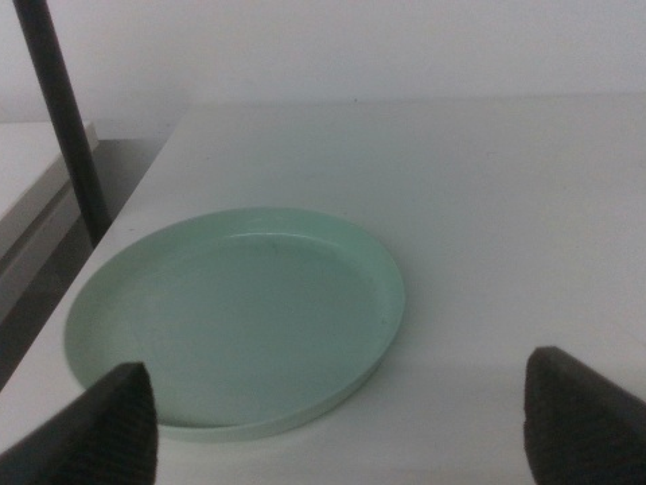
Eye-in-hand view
**Is the point at (346,318) further back in the scene than the point at (50,244)? Return a boolean.**
false

**How far off is the mint green bowl at (237,317) from whoever took this picture, in inches? Use a full sentence.**
Looking through the camera, the mint green bowl at (237,317) is about 14.0 in away.

**i need the depth for the point at (88,458)
Give it in inches. Use a full sentence.**
In this image, the depth of the point at (88,458) is roughly 3.5 in.

**Estimate the true distance between the point at (621,162) and the mint green bowl at (237,317). Give it in inches. Use a full sentence.**
The mint green bowl at (237,317) lies at a distance from the point at (621,162) of about 13.3 in.

**Tell me if the point at (111,169) is farther away than the point at (621,162). Return a boolean.**
true

**What depth does the camera see the point at (501,426) at, in inches? Use a full sentence.**
As far as I can tell, the point at (501,426) is 11.0 in from the camera.

**How far back from the lens is the point at (389,136), in inches? Use a full sentence.**
The picture puts the point at (389,136) at a depth of 22.2 in.

**What's the spatial distance between the point at (346,318) and the point at (88,458), in inches? Use a full sentence.**
In the real scene, the point at (346,318) and the point at (88,458) are separated by 10.4 in, point to point.

